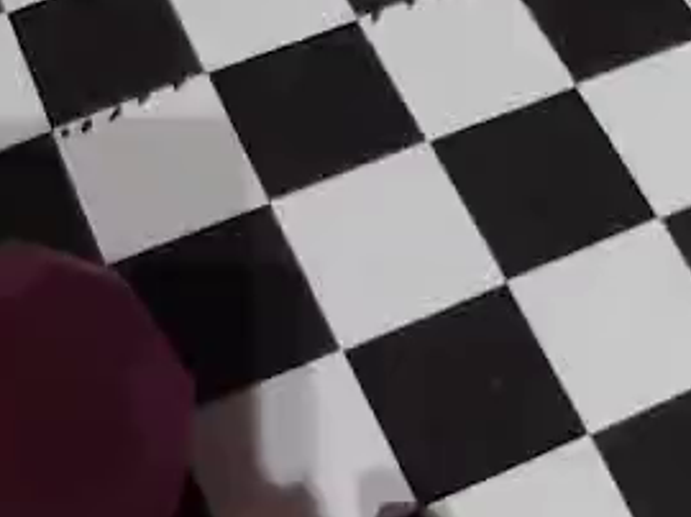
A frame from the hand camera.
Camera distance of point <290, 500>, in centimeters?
It's about 14.5 cm away.
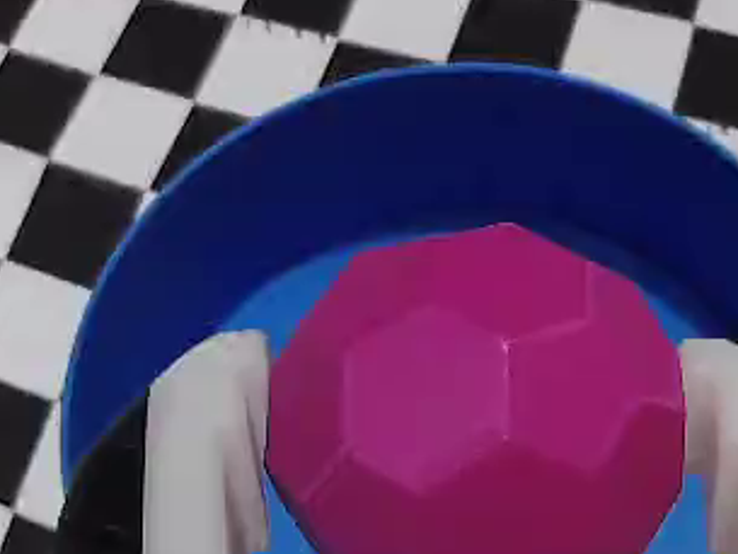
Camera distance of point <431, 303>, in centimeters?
It's about 11.2 cm away.
